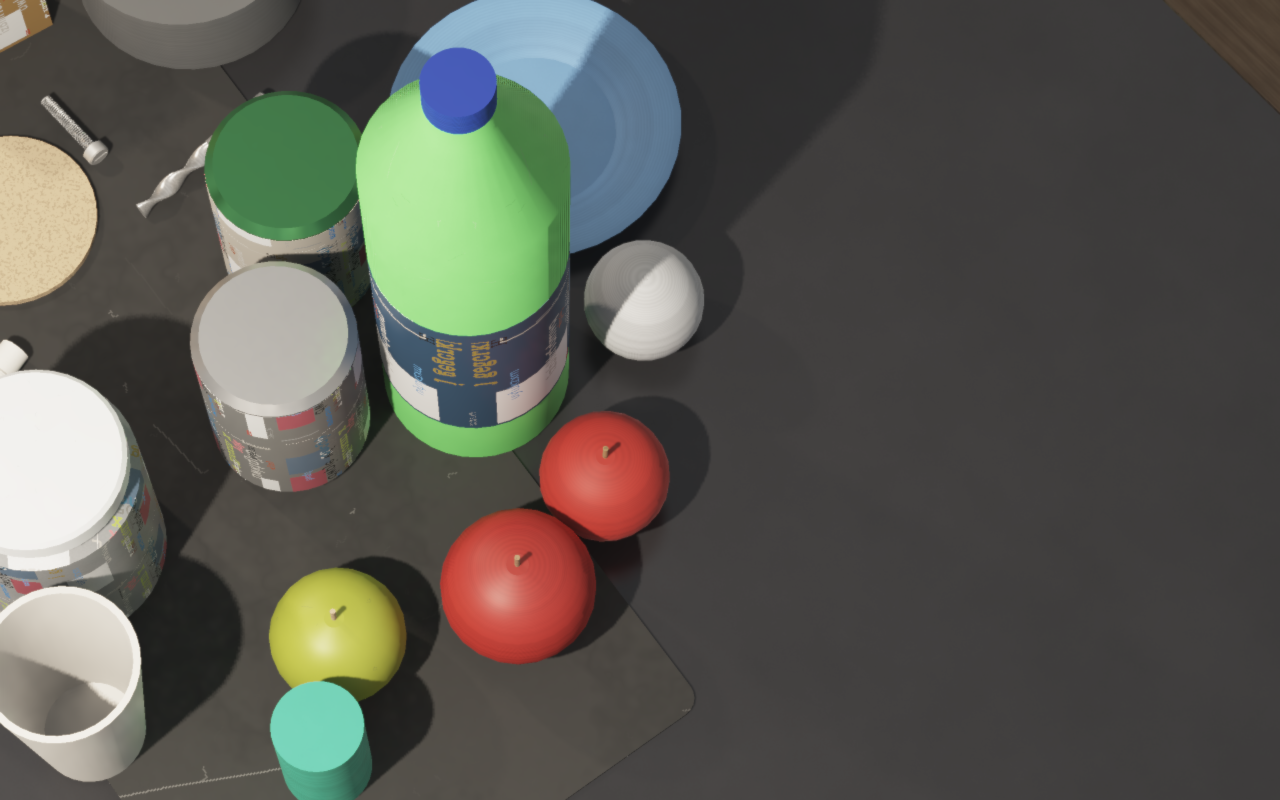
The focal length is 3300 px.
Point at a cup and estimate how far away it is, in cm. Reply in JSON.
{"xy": [72, 681], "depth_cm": 150.2}
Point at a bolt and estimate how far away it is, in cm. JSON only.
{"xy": [63, 118], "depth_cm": 160.3}
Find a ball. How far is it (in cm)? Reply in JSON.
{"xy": [644, 300], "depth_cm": 152.8}
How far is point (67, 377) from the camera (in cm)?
142.8
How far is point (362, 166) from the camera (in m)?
1.346
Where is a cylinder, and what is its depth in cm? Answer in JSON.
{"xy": [321, 742], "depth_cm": 143.5}
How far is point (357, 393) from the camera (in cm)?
149.2
